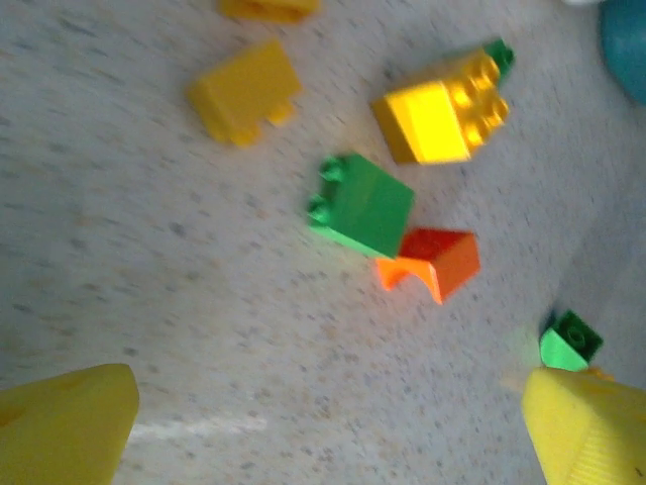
Relative to the camera, pixel x=130, y=340 sits at a depth of 0.119 m.
Relative to the camera, the red-orange brick seen at x=434, y=265 sits at a depth of 0.156 m.
Relative to the camera, the green brick seen at x=363, y=205 sits at a depth of 0.152 m.
Relative to the camera, pixel x=490, y=195 sits at a depth of 0.233 m.
